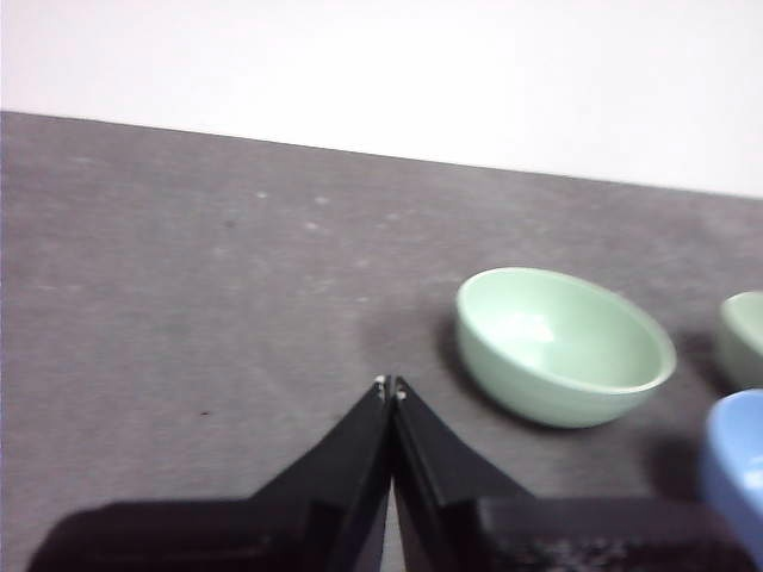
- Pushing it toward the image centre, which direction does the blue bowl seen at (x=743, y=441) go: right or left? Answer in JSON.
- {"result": "left"}
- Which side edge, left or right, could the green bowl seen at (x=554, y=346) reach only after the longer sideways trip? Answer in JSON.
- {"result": "left"}
